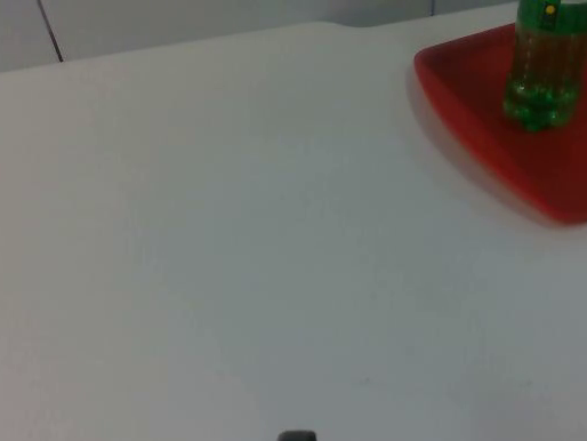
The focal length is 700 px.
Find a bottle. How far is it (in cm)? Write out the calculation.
Position in the image: (554, 27)
Edges: (514, 56), (583, 67)
Size in the image = √((583 − 514)² + (67 − 56)²) = 70 px
True size ≈ 5.5 cm
Depth = focal length × true size / size in the image = 700 × 5.5 / 70 = 55.0 cm
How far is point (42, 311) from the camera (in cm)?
50.0
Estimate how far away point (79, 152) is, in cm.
61.6
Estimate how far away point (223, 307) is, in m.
0.50
